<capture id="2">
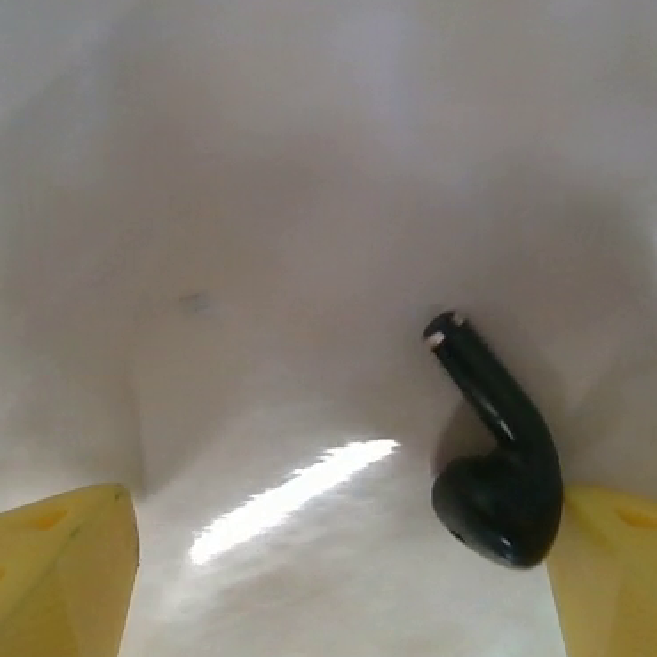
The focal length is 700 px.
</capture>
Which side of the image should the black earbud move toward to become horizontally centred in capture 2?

left

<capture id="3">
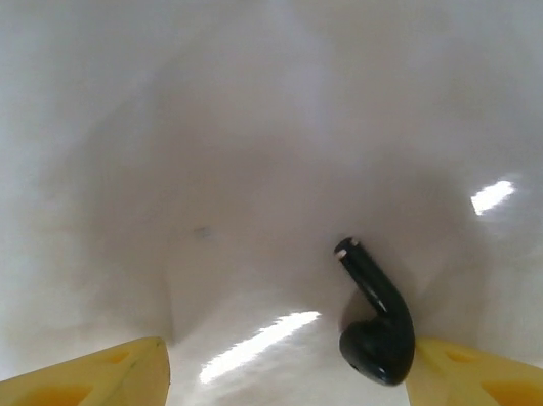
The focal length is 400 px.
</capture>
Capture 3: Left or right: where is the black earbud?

right

